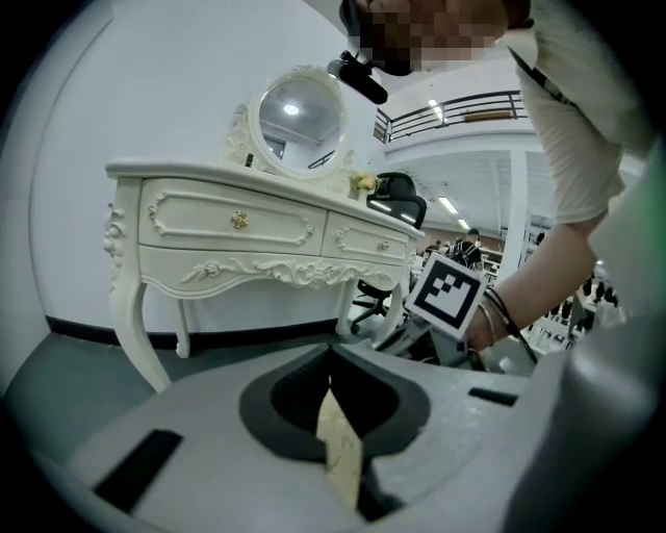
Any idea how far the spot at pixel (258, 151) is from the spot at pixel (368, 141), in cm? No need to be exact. 69 cm.
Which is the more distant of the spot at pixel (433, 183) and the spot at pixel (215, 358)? The spot at pixel (433, 183).
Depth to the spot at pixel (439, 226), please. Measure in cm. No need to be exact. 477 cm.
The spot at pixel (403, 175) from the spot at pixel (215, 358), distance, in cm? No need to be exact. 149 cm.
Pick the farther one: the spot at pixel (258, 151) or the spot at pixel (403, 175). The spot at pixel (403, 175).
